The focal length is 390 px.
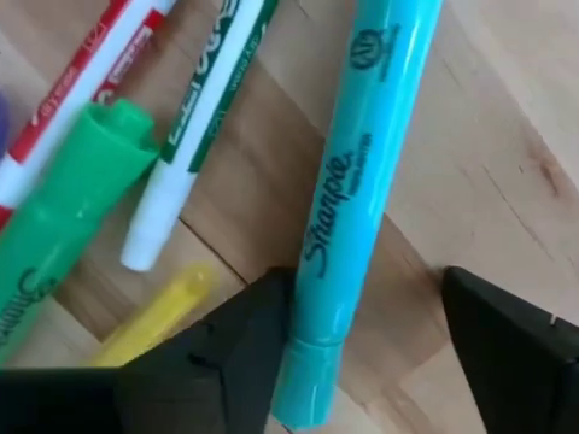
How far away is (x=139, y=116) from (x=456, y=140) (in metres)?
0.07

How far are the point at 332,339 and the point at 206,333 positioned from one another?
30 mm

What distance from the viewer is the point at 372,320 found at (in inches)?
3.96

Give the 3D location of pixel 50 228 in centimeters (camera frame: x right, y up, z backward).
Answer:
(-5.3, -0.3, -9.2)

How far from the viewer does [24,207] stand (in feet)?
0.31

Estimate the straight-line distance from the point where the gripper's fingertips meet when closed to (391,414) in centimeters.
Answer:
3.8

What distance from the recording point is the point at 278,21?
0.08 meters

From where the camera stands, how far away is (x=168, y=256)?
10.1 centimetres

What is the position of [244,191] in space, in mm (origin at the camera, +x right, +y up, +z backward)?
(-10, 6, -93)

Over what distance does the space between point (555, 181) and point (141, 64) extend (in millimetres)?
101

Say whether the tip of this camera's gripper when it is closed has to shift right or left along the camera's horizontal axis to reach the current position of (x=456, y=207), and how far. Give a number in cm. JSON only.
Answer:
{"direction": "right", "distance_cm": 1.8}

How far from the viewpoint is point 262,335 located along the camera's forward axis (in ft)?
0.27

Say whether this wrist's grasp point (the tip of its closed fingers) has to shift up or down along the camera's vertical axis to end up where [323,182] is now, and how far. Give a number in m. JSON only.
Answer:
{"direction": "up", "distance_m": 0.026}

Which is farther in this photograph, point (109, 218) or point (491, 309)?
point (109, 218)

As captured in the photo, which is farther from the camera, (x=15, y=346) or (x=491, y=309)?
(x=15, y=346)

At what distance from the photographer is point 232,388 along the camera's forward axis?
6.6cm

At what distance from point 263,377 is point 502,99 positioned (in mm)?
82

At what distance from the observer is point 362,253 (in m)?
0.08

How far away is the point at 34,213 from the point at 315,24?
0.07 metres

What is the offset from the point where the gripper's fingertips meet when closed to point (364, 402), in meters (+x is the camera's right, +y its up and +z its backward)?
(-0.001, -0.033, 0.000)

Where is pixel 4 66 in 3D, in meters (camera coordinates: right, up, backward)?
(-0.060, 0.032, -0.089)

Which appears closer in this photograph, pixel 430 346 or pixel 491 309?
pixel 491 309

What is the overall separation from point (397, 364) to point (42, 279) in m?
0.09

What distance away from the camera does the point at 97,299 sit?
0.10m

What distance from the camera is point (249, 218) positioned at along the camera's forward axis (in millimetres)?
96
